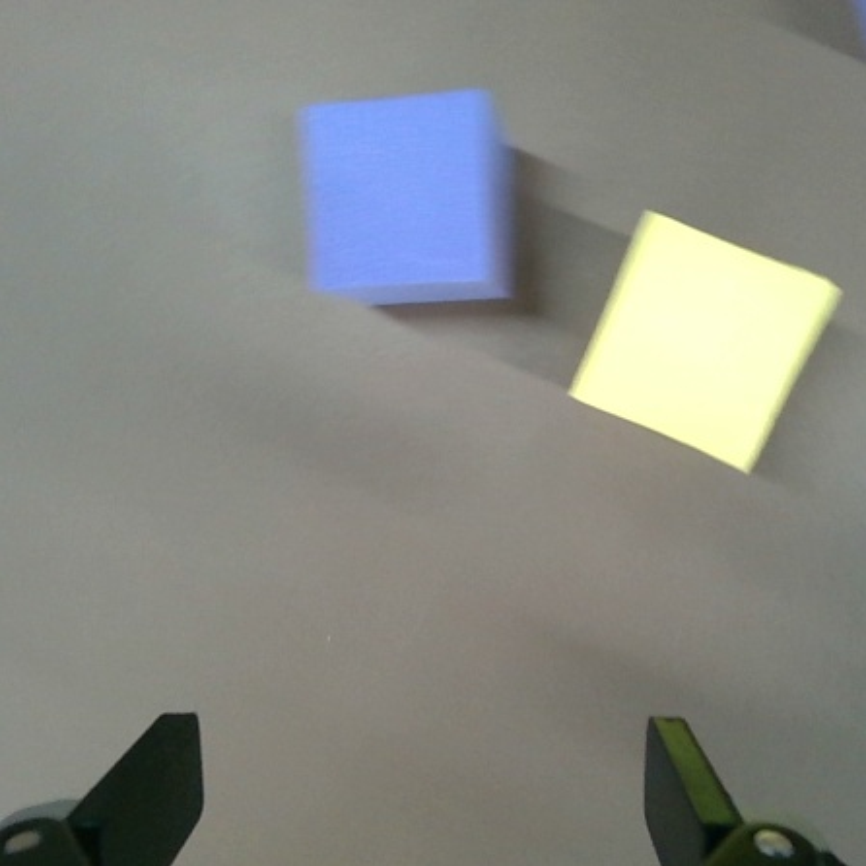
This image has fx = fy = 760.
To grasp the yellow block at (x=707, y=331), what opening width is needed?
about 6.3cm
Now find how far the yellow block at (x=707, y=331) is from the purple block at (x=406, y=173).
about 10.9cm
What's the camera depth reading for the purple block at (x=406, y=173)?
about 24.4cm
